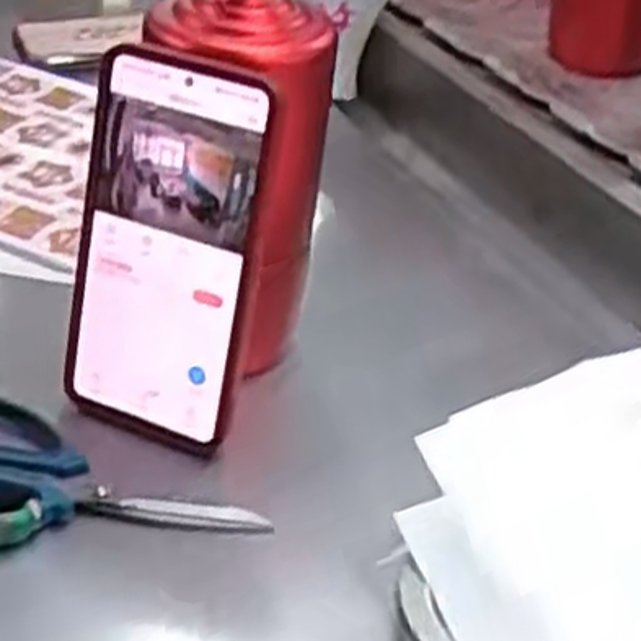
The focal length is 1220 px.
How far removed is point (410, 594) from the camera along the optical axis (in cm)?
46.0

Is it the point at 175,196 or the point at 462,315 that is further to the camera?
the point at 462,315

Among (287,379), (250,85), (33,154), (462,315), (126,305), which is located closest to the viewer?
(250,85)

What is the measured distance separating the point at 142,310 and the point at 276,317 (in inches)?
2.71

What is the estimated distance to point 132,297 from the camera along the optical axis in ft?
1.731

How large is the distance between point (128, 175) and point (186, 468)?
130mm

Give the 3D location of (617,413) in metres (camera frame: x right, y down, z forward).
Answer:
(0.127, 0.039, 0.541)

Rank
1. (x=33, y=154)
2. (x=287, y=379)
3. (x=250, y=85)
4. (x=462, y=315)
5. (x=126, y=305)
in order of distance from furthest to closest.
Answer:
(x=33, y=154) > (x=462, y=315) > (x=287, y=379) > (x=126, y=305) > (x=250, y=85)

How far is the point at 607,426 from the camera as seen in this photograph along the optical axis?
0.533 m

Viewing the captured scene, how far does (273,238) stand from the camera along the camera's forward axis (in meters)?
0.527

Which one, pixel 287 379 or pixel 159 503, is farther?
pixel 287 379

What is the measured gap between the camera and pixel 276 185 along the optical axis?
50.4 cm

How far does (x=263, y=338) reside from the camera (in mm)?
571

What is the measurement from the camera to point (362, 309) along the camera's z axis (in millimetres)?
663

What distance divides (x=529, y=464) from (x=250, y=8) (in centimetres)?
22.4

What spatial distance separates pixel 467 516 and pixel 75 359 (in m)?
0.187

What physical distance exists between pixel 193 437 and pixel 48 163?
0.274m

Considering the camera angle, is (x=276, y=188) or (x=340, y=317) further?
(x=340, y=317)

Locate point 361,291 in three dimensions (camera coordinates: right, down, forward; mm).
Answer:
(23, -17, 686)

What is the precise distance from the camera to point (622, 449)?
0.524 metres

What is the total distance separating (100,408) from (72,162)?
9.67 inches

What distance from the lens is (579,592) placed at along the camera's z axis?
469mm

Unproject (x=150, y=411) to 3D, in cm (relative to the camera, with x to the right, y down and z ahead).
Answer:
(-7.5, 4.0, 54.4)
